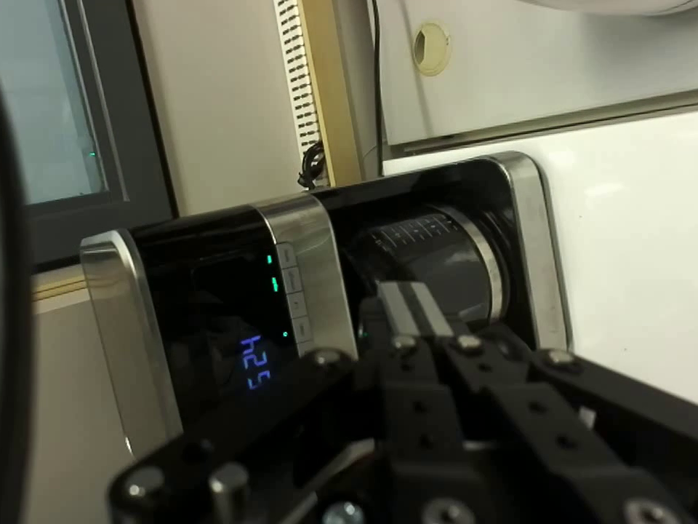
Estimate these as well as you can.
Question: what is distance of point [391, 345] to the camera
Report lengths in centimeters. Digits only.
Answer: 13.1

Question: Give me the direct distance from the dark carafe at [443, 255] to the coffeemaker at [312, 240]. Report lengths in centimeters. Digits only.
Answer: 12.3

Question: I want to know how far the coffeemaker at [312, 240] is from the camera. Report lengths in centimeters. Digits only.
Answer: 35.5

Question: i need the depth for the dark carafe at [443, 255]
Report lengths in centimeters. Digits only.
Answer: 42.8

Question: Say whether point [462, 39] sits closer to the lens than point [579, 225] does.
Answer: No

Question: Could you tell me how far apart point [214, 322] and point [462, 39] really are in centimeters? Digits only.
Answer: 45.8

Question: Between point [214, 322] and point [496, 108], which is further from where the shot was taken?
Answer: point [496, 108]

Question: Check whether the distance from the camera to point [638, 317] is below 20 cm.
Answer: No

